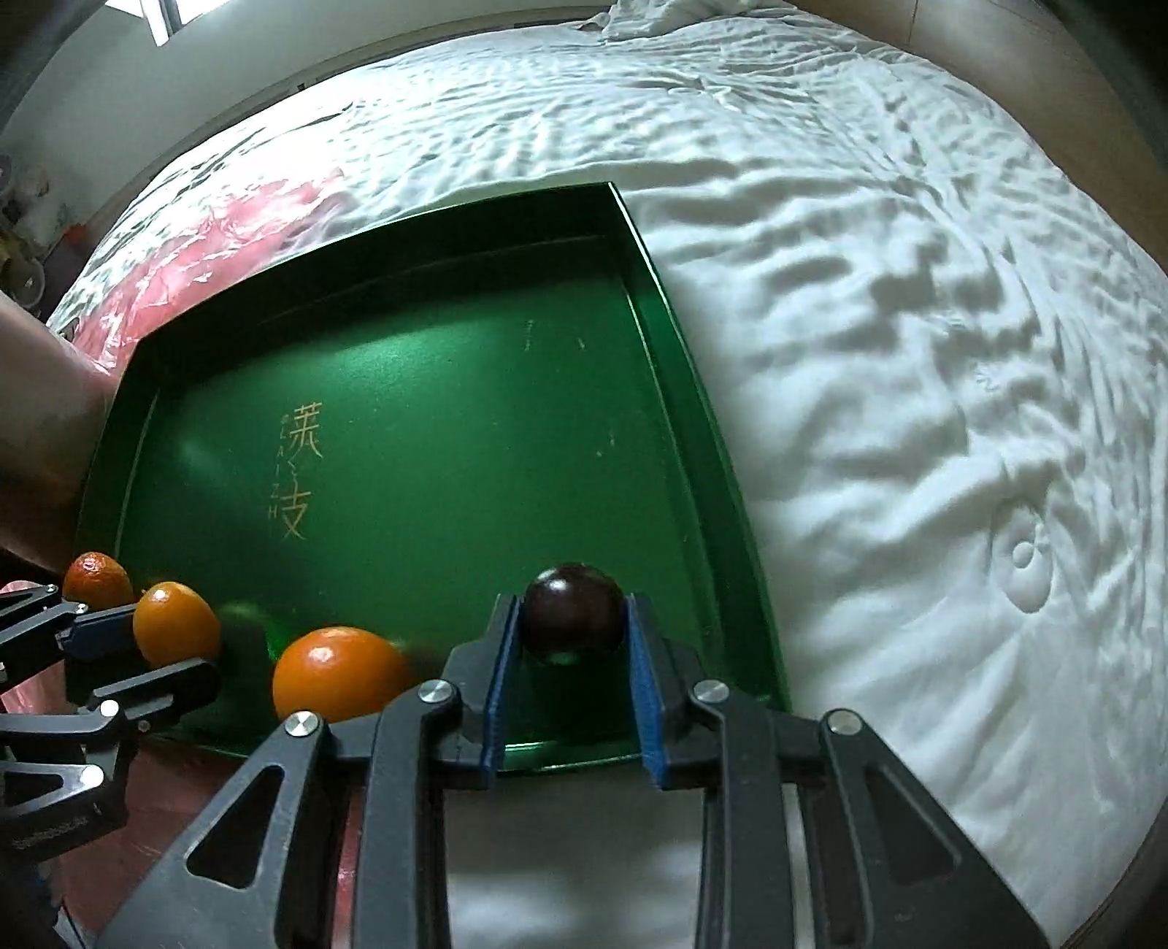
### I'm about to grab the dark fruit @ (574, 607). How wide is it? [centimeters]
Looks like 2.5cm.

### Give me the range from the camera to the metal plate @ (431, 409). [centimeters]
The metal plate @ (431, 409) sits about 16.2cm away.

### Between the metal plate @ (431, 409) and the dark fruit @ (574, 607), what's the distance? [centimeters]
The distance is about 9.7cm.

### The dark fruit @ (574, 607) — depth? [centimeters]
It's about 10.6cm away.

